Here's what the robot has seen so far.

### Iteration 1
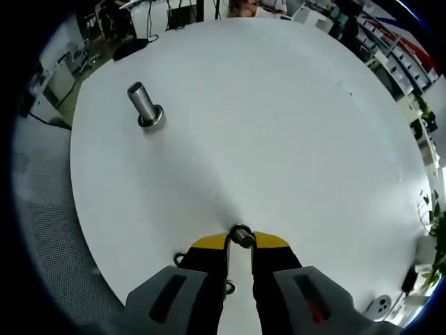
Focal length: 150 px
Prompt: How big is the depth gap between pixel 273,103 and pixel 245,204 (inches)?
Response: 1.7


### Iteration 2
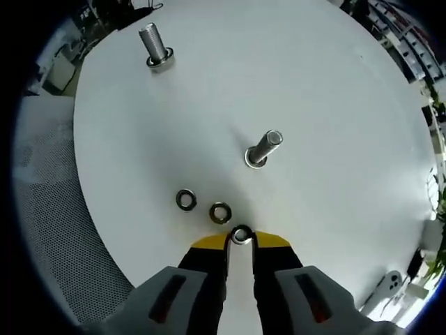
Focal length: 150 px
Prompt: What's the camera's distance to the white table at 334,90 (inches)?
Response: 5.7


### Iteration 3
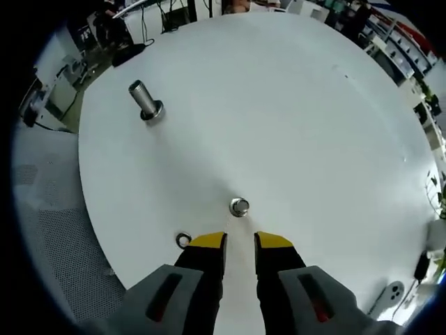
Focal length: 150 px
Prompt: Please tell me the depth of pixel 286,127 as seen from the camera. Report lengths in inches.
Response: 6.9

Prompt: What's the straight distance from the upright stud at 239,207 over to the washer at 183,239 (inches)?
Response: 2.8

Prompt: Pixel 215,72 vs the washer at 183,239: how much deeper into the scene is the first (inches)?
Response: 2.6


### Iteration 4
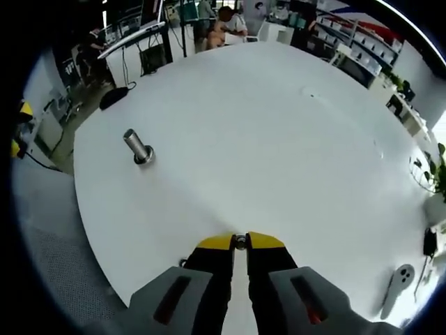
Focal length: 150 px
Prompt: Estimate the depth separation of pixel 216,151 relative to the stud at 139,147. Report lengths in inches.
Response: 1.9

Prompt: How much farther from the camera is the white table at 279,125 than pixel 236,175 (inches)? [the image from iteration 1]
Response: 1.0

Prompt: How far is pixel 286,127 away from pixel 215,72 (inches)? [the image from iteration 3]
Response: 5.7

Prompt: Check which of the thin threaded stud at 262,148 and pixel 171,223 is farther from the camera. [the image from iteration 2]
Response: pixel 171,223

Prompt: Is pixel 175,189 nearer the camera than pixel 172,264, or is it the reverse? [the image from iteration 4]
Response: pixel 172,264

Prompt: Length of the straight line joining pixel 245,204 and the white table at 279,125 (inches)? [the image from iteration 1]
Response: 4.2

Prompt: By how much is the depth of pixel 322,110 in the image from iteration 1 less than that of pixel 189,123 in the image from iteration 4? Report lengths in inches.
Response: 1.8

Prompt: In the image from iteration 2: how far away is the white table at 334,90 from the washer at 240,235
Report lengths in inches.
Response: 8.3

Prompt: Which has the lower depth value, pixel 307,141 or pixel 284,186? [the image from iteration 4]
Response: pixel 284,186

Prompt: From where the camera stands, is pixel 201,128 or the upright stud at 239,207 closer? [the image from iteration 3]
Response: upright stud at 239,207

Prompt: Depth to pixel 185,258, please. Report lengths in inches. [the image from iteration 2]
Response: 2.7

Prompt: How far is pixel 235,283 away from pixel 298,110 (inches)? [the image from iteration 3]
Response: 9.2

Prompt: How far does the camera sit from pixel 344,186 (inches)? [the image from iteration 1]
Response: 6.5

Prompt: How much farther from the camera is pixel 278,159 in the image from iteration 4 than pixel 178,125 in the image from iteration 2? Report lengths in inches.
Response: 3.5

